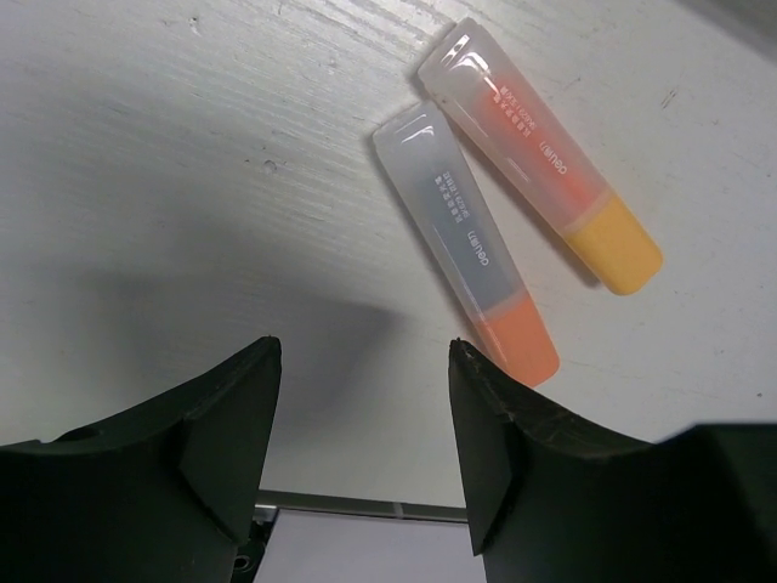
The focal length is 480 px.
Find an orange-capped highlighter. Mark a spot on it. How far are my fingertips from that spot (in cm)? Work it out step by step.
Where the fingertips would meet: at (362, 349), depth ~ 14.9 cm
Orange-capped highlighter: at (470, 78), depth ~ 13.9 cm
Forward = object depth - fingertip depth = 13.9 - 14.9 = -1.0 cm
Right of the fingertips ~ 3.2 cm
Down from the fingertips ~ -8.1 cm
Distance = sqrt(forward**2 + right**2 + down**2) = sqrt((-1.0)**2 + 3.2**2 + (-8.1)**2) = 8.8 cm
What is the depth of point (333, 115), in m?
0.15
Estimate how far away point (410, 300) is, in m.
0.18
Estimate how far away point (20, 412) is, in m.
0.17
